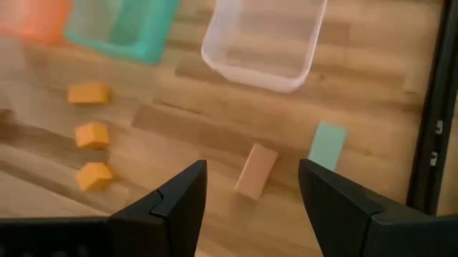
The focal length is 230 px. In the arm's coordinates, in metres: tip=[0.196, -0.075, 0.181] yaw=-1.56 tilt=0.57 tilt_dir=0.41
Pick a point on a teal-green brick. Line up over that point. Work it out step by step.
Teal-green brick: at (327, 145)
Going straight down, the gripper lands at: (278, 168)
Offset right in the image ~ 0.057 m
Offset up in the image ~ 0.026 m
Image right, in the arm's axes = (cos(yaw), sin(yaw)) = (cos(-1.56), sin(-1.56)) = (0.011, -1.000)
Image up, in the arm's axes = (-sin(yaw), cos(yaw)) = (1.000, 0.011)
Move = offset right * image right + offset up * image up = 0.057 * (0.011, -1.000) + 0.026 * (1.000, 0.011) = (0.027, -0.057) m
Target = tip + move = (0.196, -0.075) + (0.027, -0.057) = (0.223, -0.132) m
Length of the move = sqrt(0.027**2 + (-0.057)**2) = 0.063 m
Lined up before the move (within 0.02 m)? 0.063 >= 0.02, so no
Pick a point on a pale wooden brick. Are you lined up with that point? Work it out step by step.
Pale wooden brick: at (255, 171)
Going straight down, the gripper lands at: (278, 168)
Offset right in the image ~ -0.026 m
Offset up in the image ~ -0.004 m
Image right, in the arm's axes = (cos(yaw), sin(yaw)) = (cos(-1.56), sin(-1.56)) = (0.011, -1.000)
Image up, in the arm's axes = (-sin(yaw), cos(yaw)) = (1.000, 0.011)
Move = offset right * image right + offset up * image up = -0.026 * (0.011, -1.000) + (-0.004) * (1.000, 0.011) = (-0.004, 0.026) m
Target = tip + move = (0.196, -0.075) + (-0.004, 0.026) = (0.192, -0.049) m
Length of the move = sqrt((-0.004)**2 + 0.026**2) = 0.026 m
Lined up (within 0.02 m)? 0.026 >= 0.02, so no
